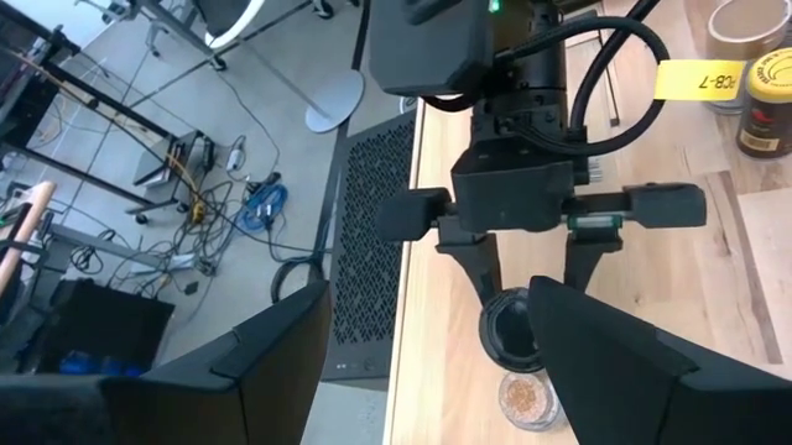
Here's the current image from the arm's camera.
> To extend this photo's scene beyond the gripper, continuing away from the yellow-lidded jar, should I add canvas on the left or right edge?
Left
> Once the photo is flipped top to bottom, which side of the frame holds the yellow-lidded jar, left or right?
Right
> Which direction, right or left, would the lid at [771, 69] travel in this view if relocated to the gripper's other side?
Left
